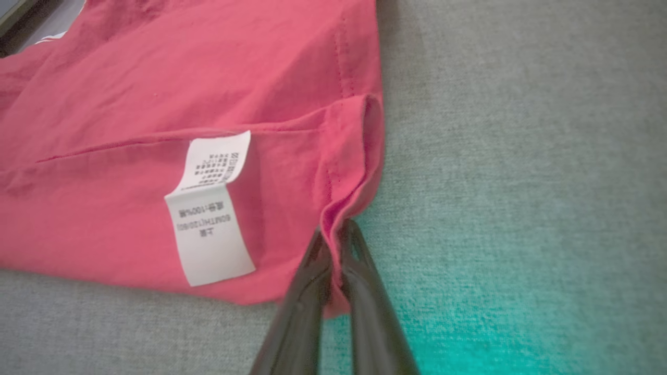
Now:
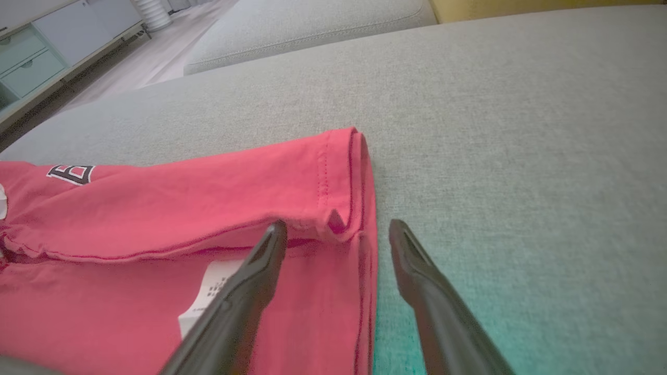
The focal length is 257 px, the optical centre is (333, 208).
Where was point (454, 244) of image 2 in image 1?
[466, 200]
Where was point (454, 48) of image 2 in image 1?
out of view
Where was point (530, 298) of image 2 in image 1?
[564, 263]
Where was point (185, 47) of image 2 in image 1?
out of view
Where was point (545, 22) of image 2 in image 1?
out of view
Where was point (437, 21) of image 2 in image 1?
out of view
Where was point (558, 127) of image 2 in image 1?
[588, 38]
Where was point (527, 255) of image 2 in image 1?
[559, 207]
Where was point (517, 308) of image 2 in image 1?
[549, 277]
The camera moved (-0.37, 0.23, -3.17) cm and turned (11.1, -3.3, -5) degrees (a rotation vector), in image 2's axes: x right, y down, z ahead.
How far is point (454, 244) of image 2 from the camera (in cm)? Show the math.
In image 1: (466, 200)
Lens distortion: small
With the camera's turn undone = (466, 200) rotated by (-11.1, 3.3, 5) degrees = (486, 264)
Shift in x = 486 − 454 = 32 px
Pixels from centre = 486 − 333 = 153 px
Depth = (focal length × move right − pixels from centre × move ahead) ÷ shift = (257 × (-0.37) − 153 × (-3.17)) ÷ 32 = (-95.09 − (-485.01)) ÷ 32 = 389.92 ÷ 32 = 12.2 cm
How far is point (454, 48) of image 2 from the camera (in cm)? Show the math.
In image 1: out of view, so can't triangulate
Depth by eye ≈ 23.3 cm
